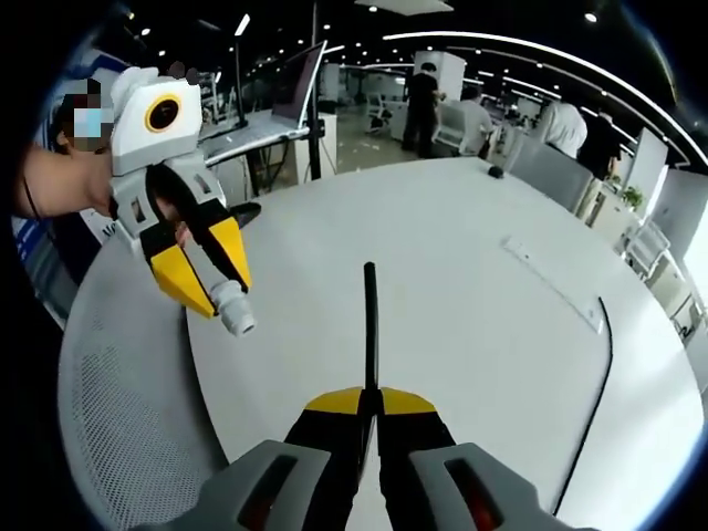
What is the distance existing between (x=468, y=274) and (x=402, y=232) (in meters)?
0.15

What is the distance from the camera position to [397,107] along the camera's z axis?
3145mm

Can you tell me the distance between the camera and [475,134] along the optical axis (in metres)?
2.10

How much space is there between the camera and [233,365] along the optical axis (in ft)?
0.76

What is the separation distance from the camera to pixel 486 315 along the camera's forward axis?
301mm

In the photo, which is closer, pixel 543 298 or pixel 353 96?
pixel 543 298

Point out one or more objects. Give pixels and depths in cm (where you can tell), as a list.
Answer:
- small grey cable gland (233,311)
- white power strip (549,276): 36.8 cm
- thin black cable (370,328)

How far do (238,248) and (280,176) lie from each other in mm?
2409

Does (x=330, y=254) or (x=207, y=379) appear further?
(x=330, y=254)

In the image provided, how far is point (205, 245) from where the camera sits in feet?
0.43

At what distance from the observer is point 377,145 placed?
340.0cm

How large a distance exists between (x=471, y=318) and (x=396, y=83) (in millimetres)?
5486

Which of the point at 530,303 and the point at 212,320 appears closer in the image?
the point at 212,320

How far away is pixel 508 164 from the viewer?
0.93 m

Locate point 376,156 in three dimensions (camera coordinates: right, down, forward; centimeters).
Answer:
(18.0, -163.1, 295.7)

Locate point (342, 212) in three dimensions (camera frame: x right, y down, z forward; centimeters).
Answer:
(-4.4, -12.7, 47.1)

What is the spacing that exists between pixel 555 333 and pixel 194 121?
51.1cm

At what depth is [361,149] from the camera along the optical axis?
3189mm
